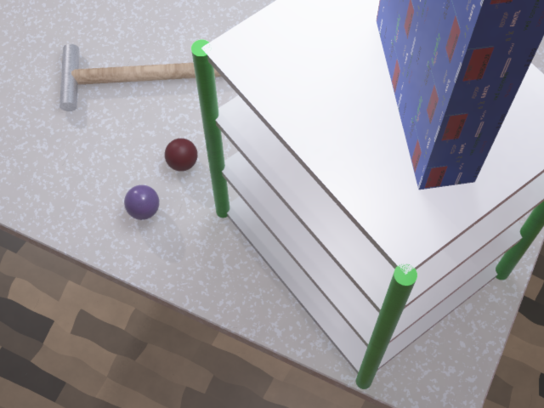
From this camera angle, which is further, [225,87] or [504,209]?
[225,87]

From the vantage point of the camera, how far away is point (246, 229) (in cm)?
122.2

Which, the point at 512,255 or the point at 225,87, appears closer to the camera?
the point at 512,255

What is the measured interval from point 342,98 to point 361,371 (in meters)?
0.387

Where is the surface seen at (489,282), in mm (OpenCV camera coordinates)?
(305, 110, 1200)

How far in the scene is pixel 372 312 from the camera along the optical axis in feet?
3.386

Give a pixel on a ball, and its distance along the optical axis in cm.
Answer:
(141, 202), 120.2 cm

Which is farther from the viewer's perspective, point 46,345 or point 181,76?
point 46,345

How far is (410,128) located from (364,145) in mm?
51

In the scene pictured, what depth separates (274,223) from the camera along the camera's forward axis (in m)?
1.083

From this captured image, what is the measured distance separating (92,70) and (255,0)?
0.986ft

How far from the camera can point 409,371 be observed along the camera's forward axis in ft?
3.760

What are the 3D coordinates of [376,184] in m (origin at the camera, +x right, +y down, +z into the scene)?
(0.099, -0.019, 0.813)

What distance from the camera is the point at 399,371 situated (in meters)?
1.146

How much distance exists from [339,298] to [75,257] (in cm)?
41.1

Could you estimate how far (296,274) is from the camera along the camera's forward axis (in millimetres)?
1193

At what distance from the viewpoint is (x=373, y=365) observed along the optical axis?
40.37 inches

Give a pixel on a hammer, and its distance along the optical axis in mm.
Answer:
[112,75], 1325 mm

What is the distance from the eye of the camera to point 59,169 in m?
1.280
